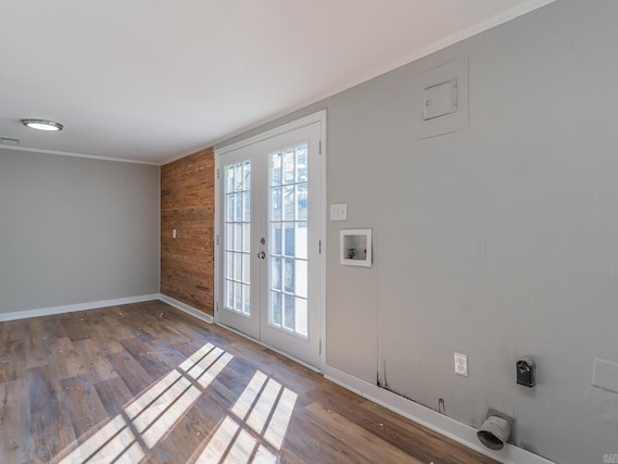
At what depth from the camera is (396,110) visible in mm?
2296

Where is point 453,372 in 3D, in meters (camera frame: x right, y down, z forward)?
(0.85, 0.83, 2.02)

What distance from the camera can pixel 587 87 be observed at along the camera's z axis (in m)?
1.56

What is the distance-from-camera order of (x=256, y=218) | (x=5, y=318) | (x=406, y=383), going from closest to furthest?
(x=406, y=383)
(x=256, y=218)
(x=5, y=318)

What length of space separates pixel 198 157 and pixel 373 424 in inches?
157

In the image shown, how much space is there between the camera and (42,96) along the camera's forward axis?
2812 mm

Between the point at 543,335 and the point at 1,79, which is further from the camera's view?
the point at 1,79

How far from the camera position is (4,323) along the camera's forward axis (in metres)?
4.43

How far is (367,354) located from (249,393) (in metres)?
0.93

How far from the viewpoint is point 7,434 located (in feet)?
6.70

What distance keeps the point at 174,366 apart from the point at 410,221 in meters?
2.41

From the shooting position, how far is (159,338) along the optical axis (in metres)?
3.80

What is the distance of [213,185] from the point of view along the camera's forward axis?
14.5 feet

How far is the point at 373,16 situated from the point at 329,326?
2158 mm

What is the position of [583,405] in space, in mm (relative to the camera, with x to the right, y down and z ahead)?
(1257, 796, 1578)

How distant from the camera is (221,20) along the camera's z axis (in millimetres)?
1790

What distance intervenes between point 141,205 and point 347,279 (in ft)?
14.4

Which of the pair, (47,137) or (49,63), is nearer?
(49,63)

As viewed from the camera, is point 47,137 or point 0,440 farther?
point 47,137

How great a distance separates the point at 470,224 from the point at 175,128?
3.22m

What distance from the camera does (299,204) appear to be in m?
3.12

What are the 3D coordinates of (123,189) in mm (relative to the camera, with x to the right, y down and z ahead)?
(-3005, -685, 5476)

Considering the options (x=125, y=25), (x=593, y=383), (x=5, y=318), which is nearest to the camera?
(x=593, y=383)
